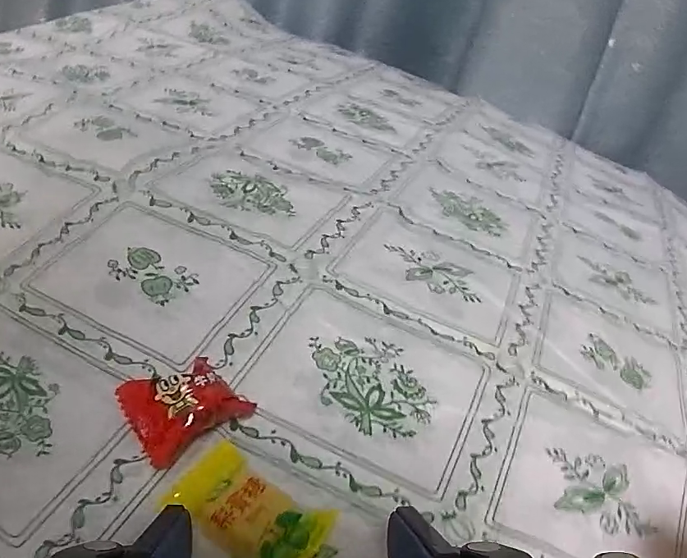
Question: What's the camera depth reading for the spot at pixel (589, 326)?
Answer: 30.3 centimeters

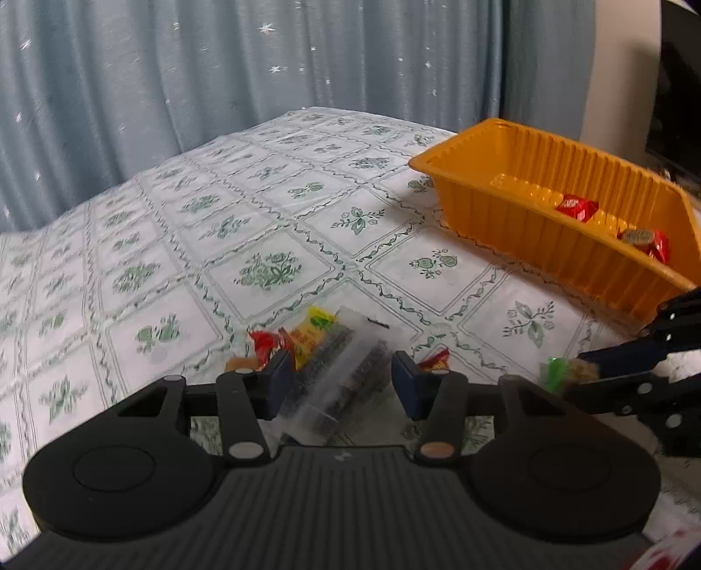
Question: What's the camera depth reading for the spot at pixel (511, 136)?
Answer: 34.2 centimeters

